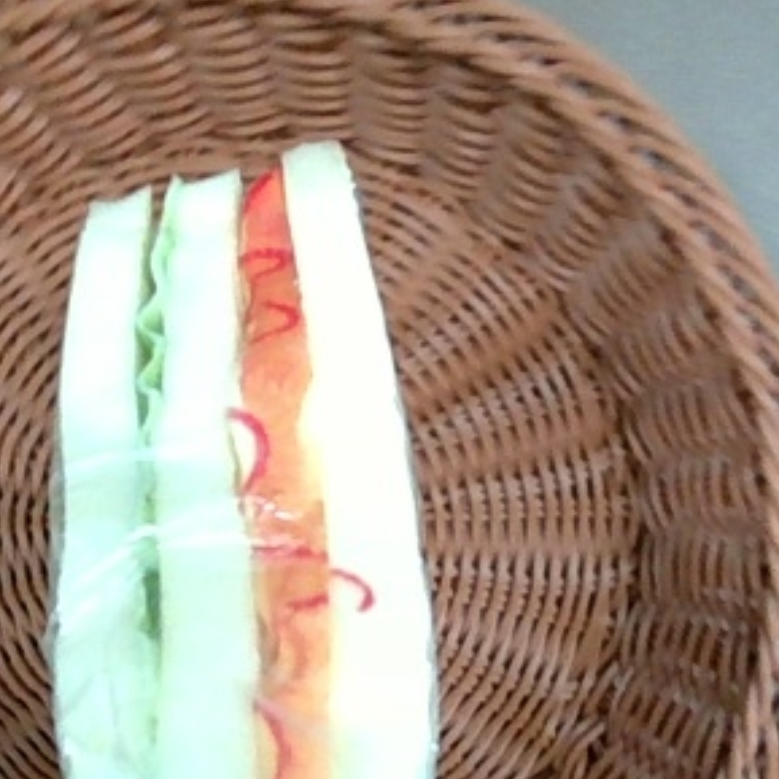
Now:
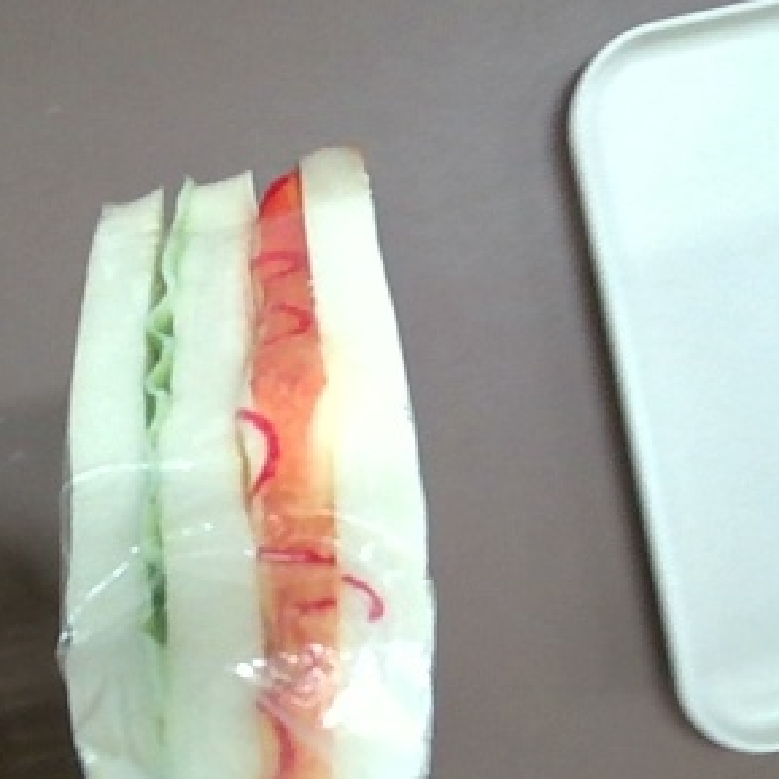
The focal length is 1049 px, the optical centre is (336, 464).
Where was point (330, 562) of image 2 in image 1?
moved
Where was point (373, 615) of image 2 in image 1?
moved
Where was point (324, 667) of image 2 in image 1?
moved
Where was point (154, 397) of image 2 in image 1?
moved
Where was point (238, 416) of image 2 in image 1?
moved
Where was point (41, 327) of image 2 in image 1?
out of view
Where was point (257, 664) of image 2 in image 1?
moved
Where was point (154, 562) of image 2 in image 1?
moved
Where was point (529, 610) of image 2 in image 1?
out of view
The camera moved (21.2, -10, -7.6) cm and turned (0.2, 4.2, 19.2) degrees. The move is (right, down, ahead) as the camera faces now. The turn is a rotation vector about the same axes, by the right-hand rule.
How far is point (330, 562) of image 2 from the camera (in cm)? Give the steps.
In image 1: it moved, so can't triangulate
Depth ≈ 12.7 cm
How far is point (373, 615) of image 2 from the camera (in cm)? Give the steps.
In image 1: it moved, so can't triangulate
Depth ≈ 12.6 cm
